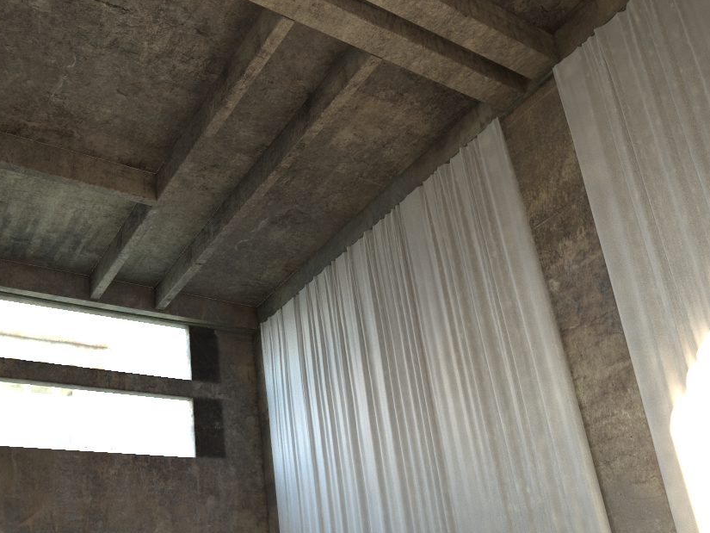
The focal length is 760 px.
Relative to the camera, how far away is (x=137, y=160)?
511 inches

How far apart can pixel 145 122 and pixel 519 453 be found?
761 cm

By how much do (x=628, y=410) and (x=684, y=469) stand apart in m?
1.14

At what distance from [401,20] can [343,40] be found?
0.89 metres

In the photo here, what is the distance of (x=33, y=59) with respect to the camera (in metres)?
10.9

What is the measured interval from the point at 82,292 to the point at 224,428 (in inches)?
164

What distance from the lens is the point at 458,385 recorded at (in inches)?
460

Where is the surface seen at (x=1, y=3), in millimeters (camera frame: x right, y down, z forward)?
(-4496, -3293, 10078)

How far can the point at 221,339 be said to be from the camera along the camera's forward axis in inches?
686

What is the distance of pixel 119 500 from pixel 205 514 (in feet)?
6.04

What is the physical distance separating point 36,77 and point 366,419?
7.54 m

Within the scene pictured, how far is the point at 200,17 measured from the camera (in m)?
10.7

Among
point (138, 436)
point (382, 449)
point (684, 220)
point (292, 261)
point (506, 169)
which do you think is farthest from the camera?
point (138, 436)

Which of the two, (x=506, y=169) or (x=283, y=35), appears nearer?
(x=283, y=35)

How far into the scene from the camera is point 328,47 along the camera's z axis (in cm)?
1151

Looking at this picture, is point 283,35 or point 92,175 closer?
point 283,35

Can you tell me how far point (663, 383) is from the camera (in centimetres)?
887

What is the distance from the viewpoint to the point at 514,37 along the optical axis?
11.2 meters

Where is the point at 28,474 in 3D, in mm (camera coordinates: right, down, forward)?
(-6063, 3824, 13416)

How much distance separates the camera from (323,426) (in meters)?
14.5

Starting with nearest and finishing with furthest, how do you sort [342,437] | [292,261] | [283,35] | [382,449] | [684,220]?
[684,220] → [283,35] → [382,449] → [342,437] → [292,261]

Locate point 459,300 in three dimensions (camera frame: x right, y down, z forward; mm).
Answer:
(1632, 536, 12019)

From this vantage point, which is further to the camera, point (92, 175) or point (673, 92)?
point (92, 175)
